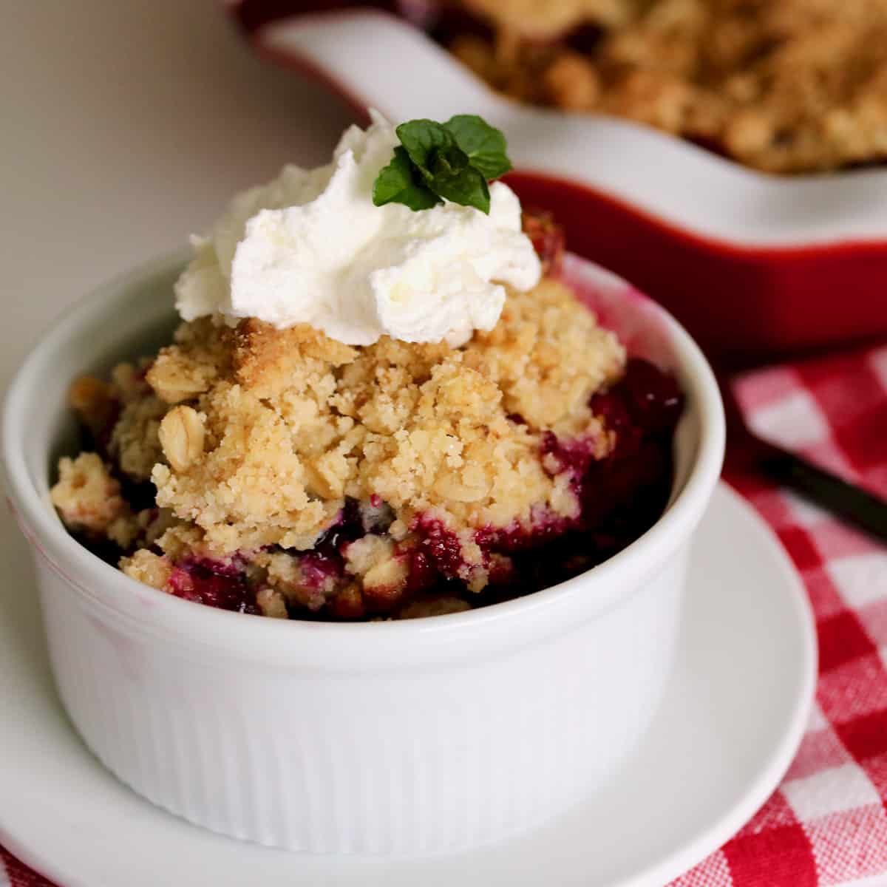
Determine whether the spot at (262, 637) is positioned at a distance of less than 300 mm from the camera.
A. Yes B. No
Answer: A. Yes
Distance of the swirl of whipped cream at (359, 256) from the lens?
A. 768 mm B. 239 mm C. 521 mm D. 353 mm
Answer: B. 239 mm
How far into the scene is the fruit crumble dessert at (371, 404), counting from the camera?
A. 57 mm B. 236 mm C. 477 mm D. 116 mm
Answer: B. 236 mm
